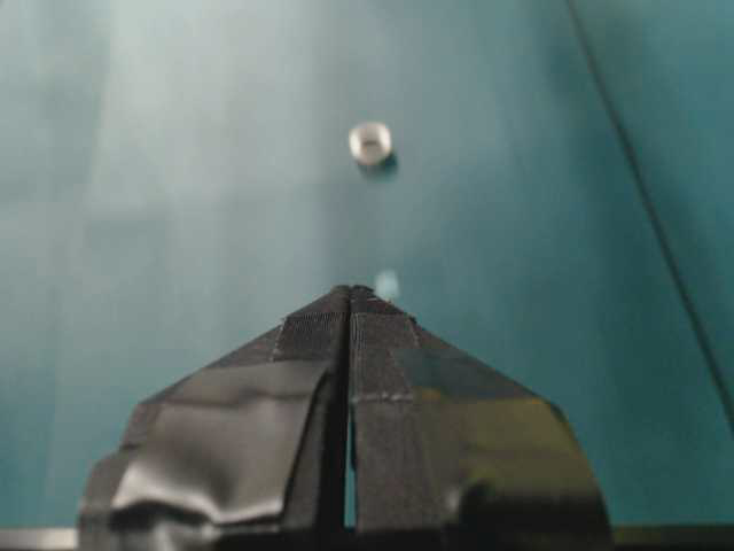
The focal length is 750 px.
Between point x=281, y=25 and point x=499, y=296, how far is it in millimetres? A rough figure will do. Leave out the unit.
235
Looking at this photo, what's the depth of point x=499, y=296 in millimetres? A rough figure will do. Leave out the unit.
336
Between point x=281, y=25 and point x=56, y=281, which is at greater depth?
point x=281, y=25
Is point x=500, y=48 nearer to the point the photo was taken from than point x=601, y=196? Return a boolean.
false
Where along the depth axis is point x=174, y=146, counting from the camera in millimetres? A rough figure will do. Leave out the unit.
420
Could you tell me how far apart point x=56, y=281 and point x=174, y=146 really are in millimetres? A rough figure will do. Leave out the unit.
99
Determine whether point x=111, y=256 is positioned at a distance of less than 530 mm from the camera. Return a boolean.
true
